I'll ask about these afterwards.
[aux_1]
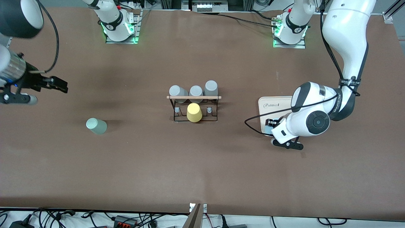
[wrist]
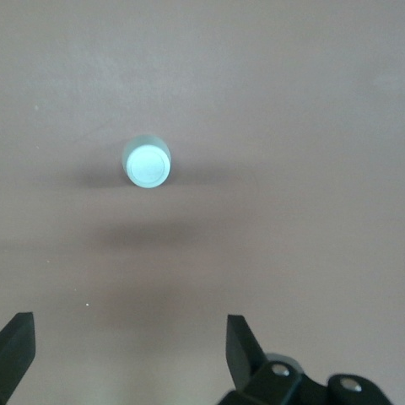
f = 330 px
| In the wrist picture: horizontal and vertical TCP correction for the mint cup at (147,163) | right by 0.2 cm; up by 8.1 cm |
